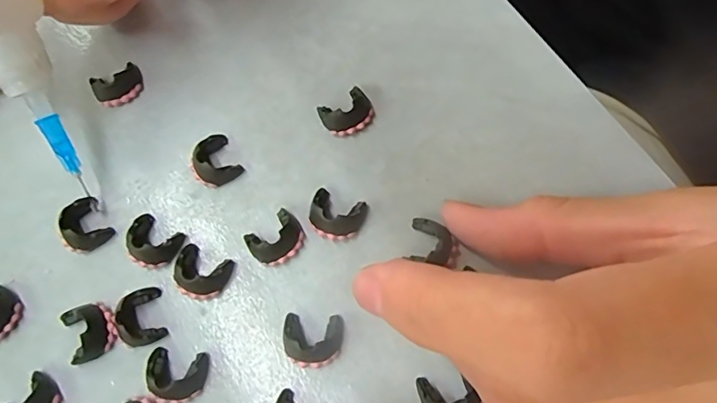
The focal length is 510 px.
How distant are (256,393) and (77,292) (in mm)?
63

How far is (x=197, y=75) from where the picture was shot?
0.17m

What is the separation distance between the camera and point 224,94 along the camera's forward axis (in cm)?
16.9

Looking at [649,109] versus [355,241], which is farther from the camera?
[649,109]

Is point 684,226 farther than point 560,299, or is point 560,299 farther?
point 684,226

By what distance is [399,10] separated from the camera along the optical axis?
172 mm

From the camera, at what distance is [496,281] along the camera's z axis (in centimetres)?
7.9

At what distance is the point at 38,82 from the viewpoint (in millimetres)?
140

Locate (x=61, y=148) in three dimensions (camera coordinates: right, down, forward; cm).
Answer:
(-8.7, -1.6, 14.8)

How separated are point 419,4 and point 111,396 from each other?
0.502 ft

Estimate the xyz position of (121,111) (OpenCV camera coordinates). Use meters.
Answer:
(-0.079, -0.030, 0.169)

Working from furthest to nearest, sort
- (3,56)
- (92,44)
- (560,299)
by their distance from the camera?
(92,44) > (3,56) > (560,299)

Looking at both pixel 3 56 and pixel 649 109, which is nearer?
pixel 3 56

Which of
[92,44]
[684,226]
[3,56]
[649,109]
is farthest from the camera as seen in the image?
[649,109]

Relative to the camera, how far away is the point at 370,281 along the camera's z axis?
0.10 meters

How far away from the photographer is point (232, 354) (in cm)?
14.1

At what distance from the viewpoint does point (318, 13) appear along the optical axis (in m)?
0.18

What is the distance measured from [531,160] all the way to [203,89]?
0.354 feet

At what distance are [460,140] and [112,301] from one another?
0.11m

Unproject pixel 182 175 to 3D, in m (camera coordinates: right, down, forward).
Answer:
(-0.055, -0.008, 0.160)

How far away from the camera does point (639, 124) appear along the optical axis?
28.1 centimetres

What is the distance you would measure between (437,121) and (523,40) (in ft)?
0.13

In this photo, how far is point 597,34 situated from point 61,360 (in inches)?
12.03
